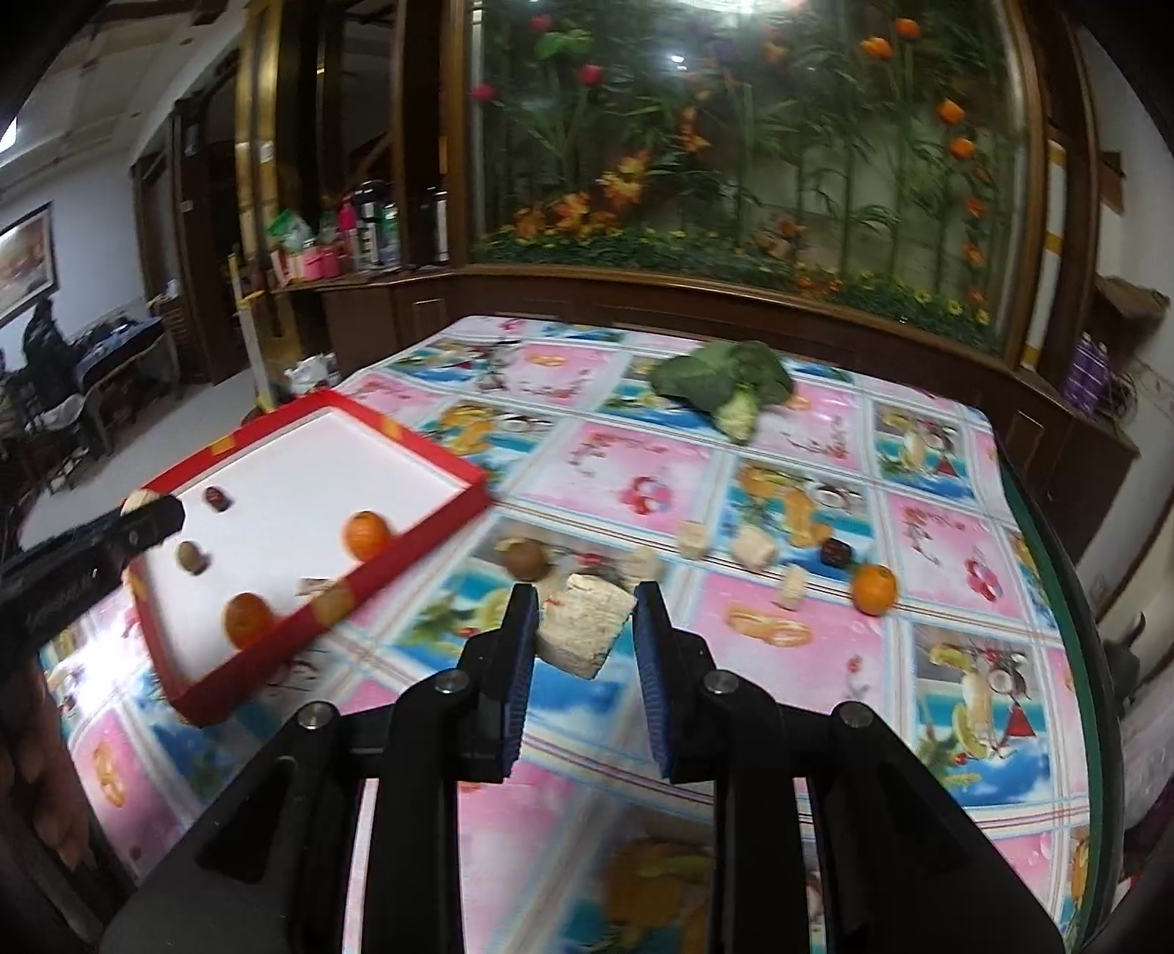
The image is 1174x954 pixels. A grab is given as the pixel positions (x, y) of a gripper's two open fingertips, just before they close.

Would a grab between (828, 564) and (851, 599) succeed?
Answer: No

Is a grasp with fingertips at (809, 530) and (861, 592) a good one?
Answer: No

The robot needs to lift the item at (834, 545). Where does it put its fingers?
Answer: [[798, 564], [864, 552]]

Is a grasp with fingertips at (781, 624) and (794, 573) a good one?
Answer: Yes

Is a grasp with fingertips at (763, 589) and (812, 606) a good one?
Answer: Yes

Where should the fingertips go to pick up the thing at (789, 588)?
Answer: [[761, 586], [814, 608]]

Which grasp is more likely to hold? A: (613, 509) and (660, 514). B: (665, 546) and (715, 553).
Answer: B

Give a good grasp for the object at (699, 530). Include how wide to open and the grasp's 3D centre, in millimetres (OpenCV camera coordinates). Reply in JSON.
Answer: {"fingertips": [[683, 513], [694, 586]], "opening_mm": 66, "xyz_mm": [67, 40, 277]}

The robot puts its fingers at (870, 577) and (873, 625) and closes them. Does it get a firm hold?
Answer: Yes

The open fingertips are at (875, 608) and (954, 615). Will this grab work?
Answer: No

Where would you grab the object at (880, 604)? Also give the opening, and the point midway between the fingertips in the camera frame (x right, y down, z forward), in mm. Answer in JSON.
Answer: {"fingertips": [[835, 576], [901, 621]], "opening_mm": 54, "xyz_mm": [175, 70, 230]}

